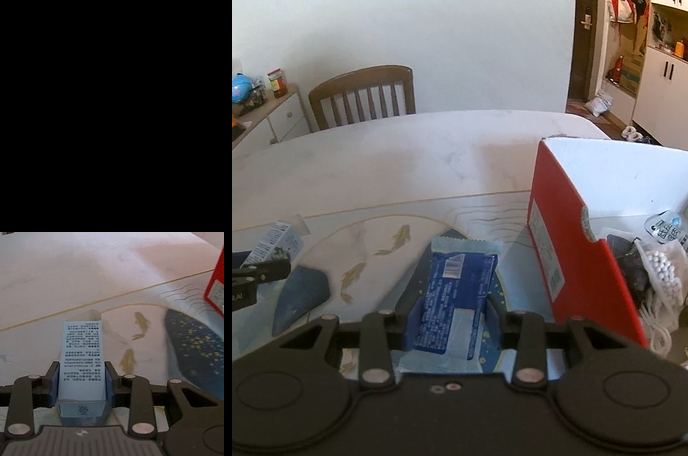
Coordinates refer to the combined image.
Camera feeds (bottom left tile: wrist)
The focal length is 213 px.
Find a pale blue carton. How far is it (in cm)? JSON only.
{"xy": [81, 362], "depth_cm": 13.9}
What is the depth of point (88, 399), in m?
0.122
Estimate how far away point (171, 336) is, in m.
0.272
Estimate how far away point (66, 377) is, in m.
0.132
